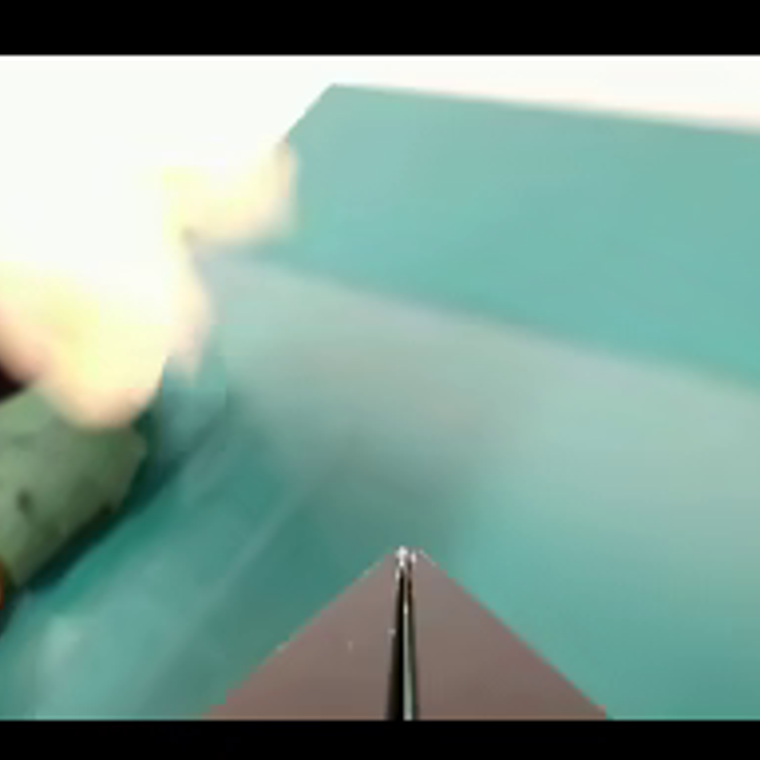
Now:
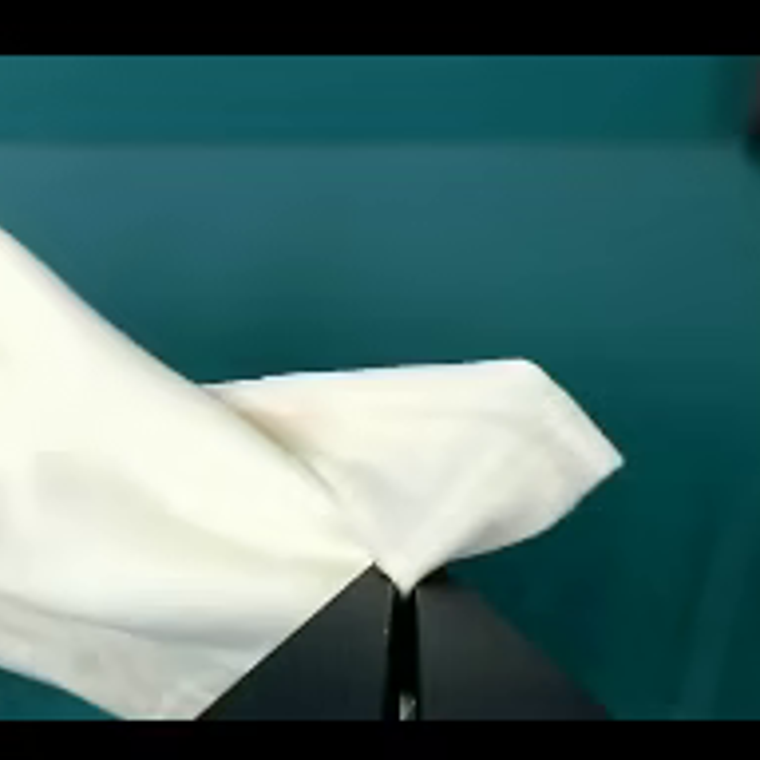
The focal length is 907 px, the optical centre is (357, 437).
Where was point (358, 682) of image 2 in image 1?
on the gripper
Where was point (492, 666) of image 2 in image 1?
on the gripper
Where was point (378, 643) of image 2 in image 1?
on the gripper
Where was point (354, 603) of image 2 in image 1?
on the gripper
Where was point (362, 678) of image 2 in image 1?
on the gripper
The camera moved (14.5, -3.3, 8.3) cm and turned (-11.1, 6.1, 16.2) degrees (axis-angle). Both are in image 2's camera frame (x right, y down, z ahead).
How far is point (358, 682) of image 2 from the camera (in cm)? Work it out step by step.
Match in image 1: it moves with the camera, so can't triangulate
Depth ≈ 11.5 cm
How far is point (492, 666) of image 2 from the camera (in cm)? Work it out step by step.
Match in image 1: it moves with the camera, so can't triangulate
Depth ≈ 11.7 cm
